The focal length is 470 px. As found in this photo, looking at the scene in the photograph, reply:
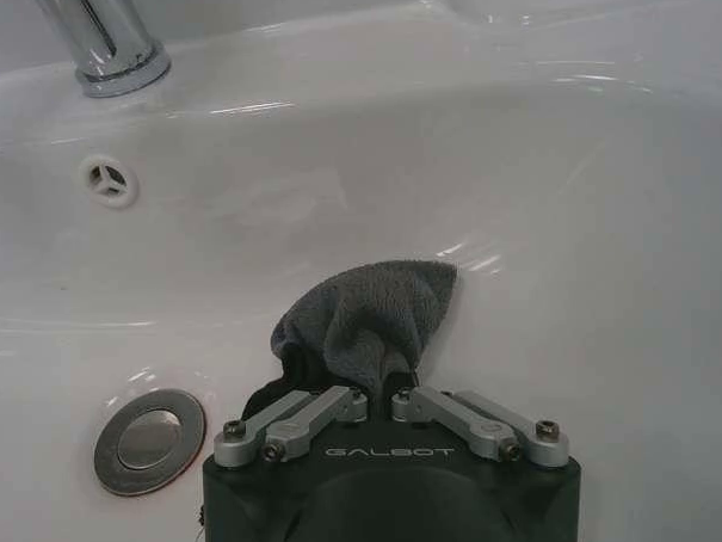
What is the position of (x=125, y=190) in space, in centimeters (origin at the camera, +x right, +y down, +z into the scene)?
(-11.9, -4.1, 23.2)

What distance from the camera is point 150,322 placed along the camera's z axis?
0.255m

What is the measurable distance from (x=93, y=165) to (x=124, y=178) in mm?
16

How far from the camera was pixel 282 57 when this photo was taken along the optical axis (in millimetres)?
227

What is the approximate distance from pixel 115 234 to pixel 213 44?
0.113 metres

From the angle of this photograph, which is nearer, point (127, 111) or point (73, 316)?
point (127, 111)

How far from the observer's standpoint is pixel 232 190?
0.233 m

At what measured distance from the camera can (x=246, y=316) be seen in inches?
9.77

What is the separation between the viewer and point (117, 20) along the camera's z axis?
0.228m

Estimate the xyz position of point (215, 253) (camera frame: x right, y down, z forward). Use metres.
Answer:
(-0.078, -0.009, 0.247)

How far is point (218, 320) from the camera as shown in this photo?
25.0 cm

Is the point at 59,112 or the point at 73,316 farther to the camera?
the point at 73,316

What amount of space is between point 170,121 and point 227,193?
0.140ft

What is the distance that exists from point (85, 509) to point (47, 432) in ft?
0.170

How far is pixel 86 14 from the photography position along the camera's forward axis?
22.3 cm

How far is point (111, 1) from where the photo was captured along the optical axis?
0.734ft
